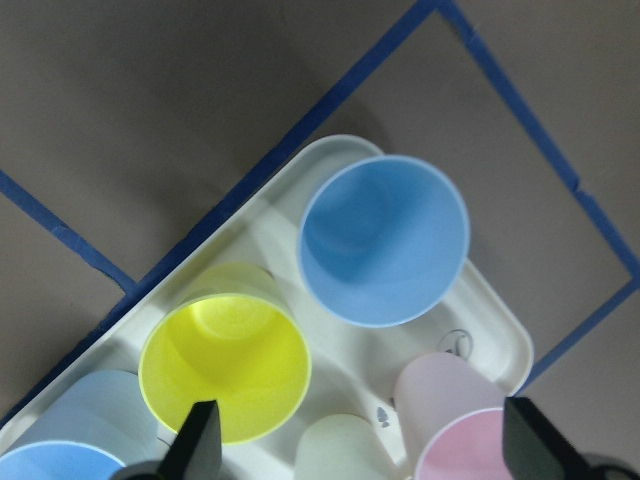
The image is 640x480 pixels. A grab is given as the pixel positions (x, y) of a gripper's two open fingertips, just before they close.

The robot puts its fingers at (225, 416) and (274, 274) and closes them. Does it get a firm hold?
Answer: Yes

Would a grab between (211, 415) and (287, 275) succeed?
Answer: Yes

